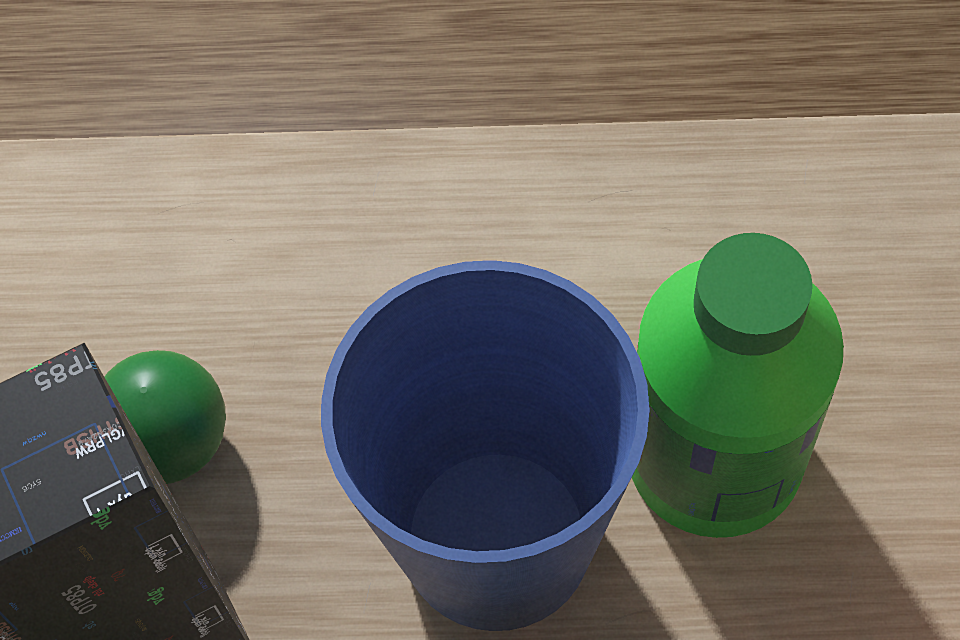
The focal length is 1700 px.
> Say the depth of pixel (x=533, y=608).
Roughly 50 centimetres
> For this photo, is the cup seen at (x=487, y=434) or the bottle seen at (x=734, y=385) closer to the camera?
The bottle
> So how far away from us is the ball seen at (x=171, y=409) in this picture?
Roughly 52 centimetres
> At what distance from the camera does pixel (x=686, y=449) appear?
Roughly 48 centimetres
> Which is farther away in this picture, pixel (x=602, y=183) or pixel (x=351, y=56)?
Pixel (x=351, y=56)
> Compute the norm of the vector from pixel (x=373, y=459) to the bottle seen at (x=734, y=385).
Roughly 11 centimetres
> How far does pixel (x=373, y=459) lie from the point of view of this shot?
Roughly 49 centimetres
> Give me the depth of pixel (x=753, y=253).
Roughly 45 centimetres
